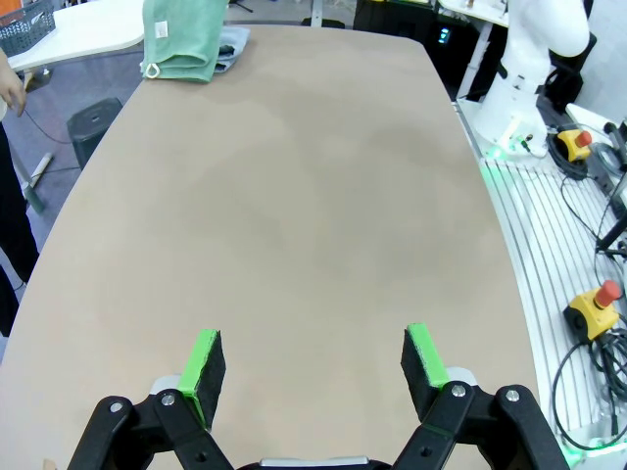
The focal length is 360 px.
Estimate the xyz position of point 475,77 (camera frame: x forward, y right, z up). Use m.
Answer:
(1.832, 0.989, 0.985)

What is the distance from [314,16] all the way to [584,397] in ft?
5.834

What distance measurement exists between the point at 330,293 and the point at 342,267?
0.034 m

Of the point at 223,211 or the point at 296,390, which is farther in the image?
the point at 223,211

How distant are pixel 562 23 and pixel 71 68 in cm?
346.4

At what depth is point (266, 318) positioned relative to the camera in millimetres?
341

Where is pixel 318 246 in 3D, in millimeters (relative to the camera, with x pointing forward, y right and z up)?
(395, 8, -6)

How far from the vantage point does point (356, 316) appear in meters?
0.348

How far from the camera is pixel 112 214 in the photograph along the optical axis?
40.1cm

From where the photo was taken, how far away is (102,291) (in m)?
0.340

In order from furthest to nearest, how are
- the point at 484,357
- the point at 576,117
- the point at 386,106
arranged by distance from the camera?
the point at 576,117, the point at 386,106, the point at 484,357

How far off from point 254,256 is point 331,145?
0.696 feet

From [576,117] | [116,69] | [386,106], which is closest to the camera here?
[386,106]

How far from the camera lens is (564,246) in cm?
60.4

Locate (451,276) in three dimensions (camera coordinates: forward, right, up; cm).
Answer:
(38.4, 15.9, -4.1)

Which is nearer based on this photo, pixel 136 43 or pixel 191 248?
pixel 191 248

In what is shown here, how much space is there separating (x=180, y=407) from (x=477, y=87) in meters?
2.393

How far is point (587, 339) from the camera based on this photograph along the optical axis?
0.458 metres

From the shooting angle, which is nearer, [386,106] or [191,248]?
[191,248]

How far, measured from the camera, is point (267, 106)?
0.547m

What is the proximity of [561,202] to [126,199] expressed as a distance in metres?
0.863

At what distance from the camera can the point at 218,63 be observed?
23.56 inches

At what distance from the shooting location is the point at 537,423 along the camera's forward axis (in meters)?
0.074
